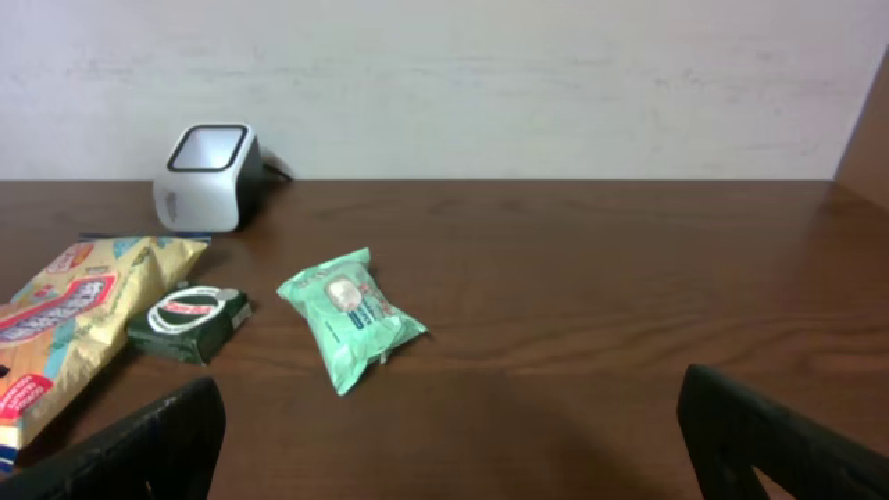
Prompt: If the photo were rotated 90 degrees counterclockwise, would the mint-green packet located at (x=359, y=325) appear above or below the yellow wipes pack?
Response: Above.

Prompt: Compared with the left side of the image, does the right side show less or more of the white barcode scanner?
Response: Less.

Prompt: To keep clear of the small dark green packet located at (x=184, y=328), which way should the gripper head, right or left, from the camera's view?
Response: Right.

Prompt: Were the two exactly the same model, which would appear bigger in this gripper's view, the white barcode scanner or the mint-green packet located at (x=359, y=325)?
Response: The mint-green packet.

Prompt: Sweeping across the picture rightward, which of the mint-green packet located at (x=359, y=325) or the small dark green packet located at (x=184, y=328) gets touched last?
Response: The mint-green packet.

Prompt: Without any mirroring error, which side of the gripper does the white barcode scanner show up on in the camera image, right or left?
Response: Left.

